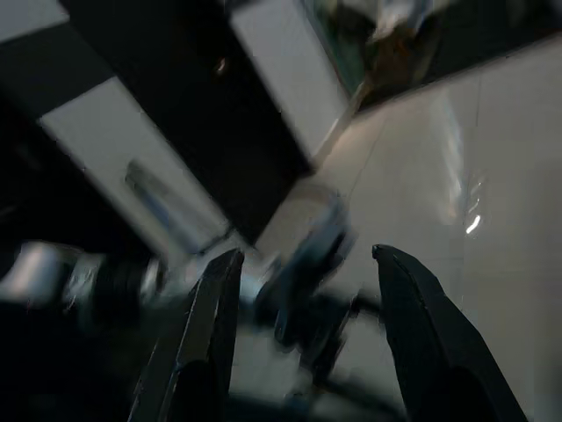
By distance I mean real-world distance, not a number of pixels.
- Find the distance between the spot at x=412, y=265 and the spot at x=406, y=381. Spell it out.
- one inch
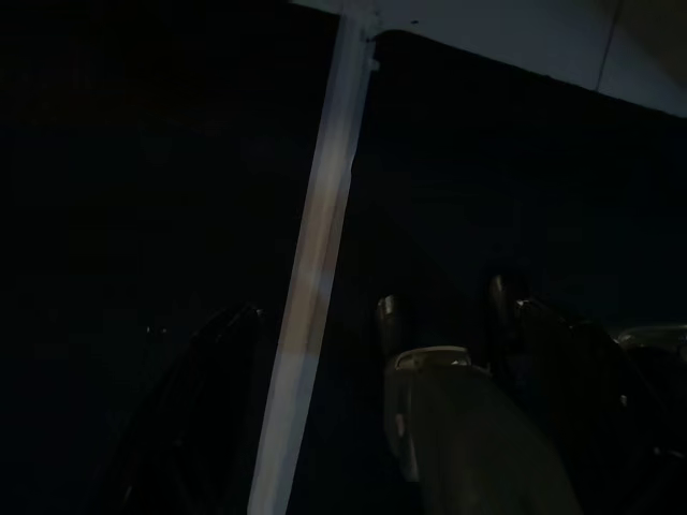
- Find the distance between the spot at x=361, y=32 and the spot at x=529, y=67. Spell it out.
- ten inches
